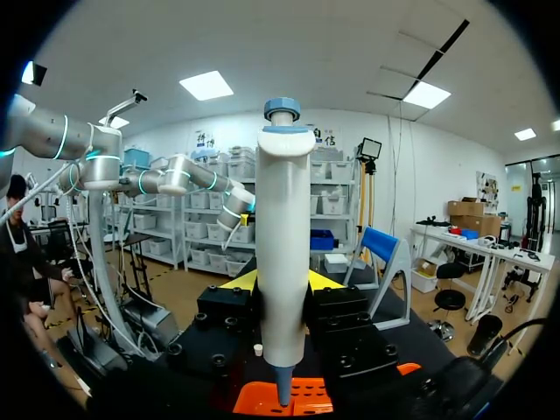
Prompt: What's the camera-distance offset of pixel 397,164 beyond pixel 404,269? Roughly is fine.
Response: approximately 2.2 m

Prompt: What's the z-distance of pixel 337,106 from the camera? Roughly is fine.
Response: approximately 2.6 m

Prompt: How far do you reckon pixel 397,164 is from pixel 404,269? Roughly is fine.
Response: approximately 2.8 m

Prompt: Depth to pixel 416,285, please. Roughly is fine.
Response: approximately 1.8 m

